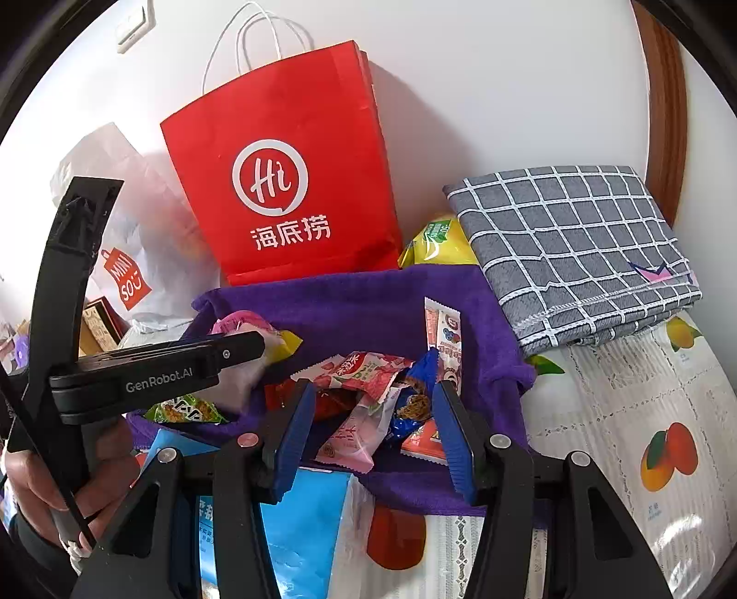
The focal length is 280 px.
Question: So is the spot at (x=161, y=244) further from the camera than 60 centimeters, would you say? Format: JSON
Answer: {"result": false}

Question: Camera distance of the spot at (x=597, y=332)? Use cm. Format: JSON
Answer: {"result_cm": 19.6}

Question: Which is further into the scene, the spot at (x=269, y=541) or the spot at (x=493, y=212)? Format: JSON
Answer: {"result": "spot at (x=493, y=212)"}

Question: What's the distance to the spot at (x=159, y=196) from the camera position? Use cm. Format: JSON
Answer: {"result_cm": 27.2}

Question: Does the spot at (x=479, y=426) fall at a range of less than 19 centimeters from the camera? Format: JSON
Answer: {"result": true}

Question: Say how far the spot at (x=279, y=532) is from the spot at (x=479, y=426). Use cm. Format: JSON
Answer: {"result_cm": 10.3}

